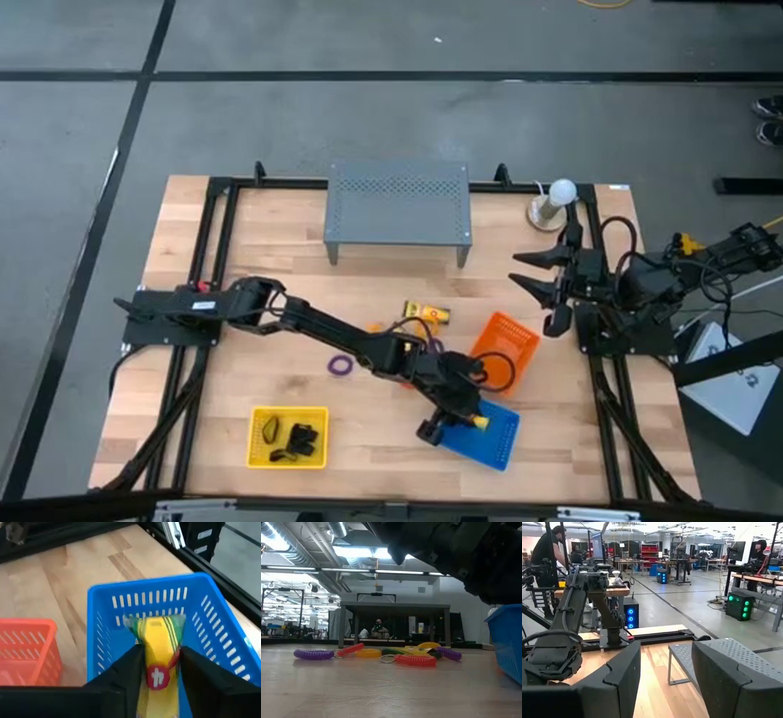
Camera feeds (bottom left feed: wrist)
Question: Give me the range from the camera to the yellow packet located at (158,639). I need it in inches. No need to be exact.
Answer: 4 in.

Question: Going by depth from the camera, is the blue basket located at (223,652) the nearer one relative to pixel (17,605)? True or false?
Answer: True.

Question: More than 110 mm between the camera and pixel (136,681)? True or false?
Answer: False.

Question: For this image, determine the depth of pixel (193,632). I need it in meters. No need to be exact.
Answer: 0.18 m.

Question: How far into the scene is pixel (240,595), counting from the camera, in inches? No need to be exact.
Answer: 9 in.

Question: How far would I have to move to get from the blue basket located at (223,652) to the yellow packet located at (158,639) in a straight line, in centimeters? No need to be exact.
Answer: 8 cm.

